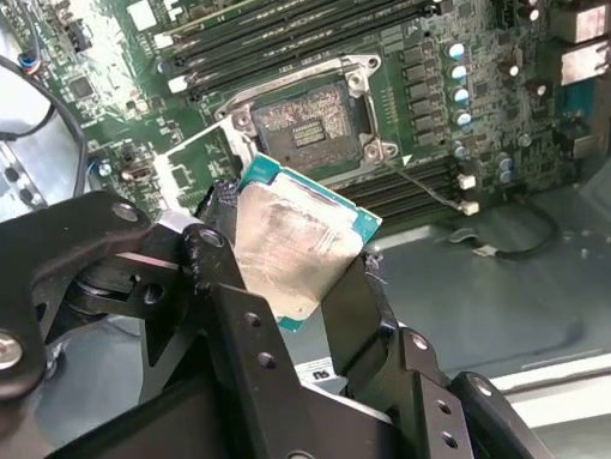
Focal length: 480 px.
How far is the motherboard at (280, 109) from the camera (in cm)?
28.7
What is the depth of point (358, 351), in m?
0.13
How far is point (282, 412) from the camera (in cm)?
7.0
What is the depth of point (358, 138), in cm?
29.7
